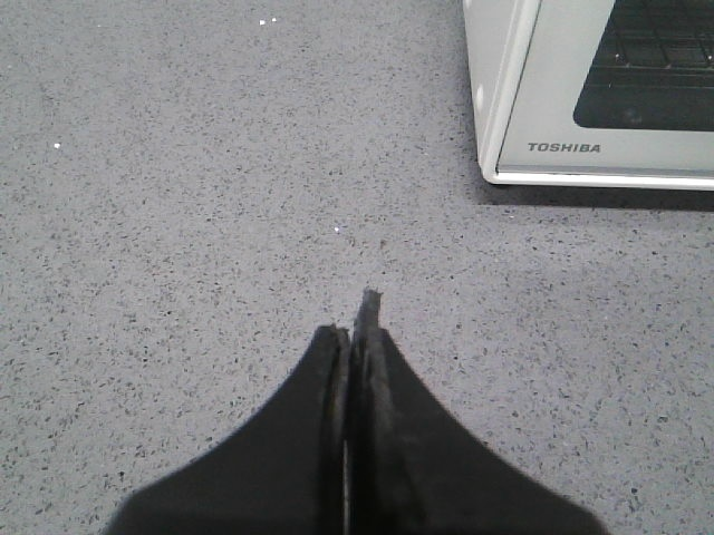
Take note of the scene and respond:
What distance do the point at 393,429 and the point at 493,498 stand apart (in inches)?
0.77

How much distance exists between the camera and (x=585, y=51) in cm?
26.6

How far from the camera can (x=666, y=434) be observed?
0.269m

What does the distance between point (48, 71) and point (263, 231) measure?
0.267 meters

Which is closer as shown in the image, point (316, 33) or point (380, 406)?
point (380, 406)

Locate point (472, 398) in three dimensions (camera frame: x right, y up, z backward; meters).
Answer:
(0.059, -0.080, -0.282)

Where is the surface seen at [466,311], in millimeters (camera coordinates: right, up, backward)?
(63, -40, -314)

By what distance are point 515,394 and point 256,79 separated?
12.59 inches

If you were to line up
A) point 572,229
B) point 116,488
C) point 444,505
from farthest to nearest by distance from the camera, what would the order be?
point 572,229 > point 116,488 > point 444,505

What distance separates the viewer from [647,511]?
24.9 centimetres

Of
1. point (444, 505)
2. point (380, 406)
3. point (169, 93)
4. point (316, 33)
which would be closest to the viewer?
point (444, 505)

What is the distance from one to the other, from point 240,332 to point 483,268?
5.86 inches

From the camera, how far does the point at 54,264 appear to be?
0.342 metres

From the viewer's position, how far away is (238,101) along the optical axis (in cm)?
43.7

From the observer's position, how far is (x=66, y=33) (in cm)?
50.3

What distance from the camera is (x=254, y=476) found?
0.063m

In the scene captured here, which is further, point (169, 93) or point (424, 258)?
point (169, 93)

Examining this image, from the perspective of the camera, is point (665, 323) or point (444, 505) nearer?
point (444, 505)

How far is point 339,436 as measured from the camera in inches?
3.58

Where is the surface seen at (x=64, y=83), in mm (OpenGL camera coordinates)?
(-244, 132, -457)

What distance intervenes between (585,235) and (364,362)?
27.7 centimetres

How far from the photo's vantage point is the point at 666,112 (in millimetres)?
294

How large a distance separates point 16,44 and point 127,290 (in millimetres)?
315
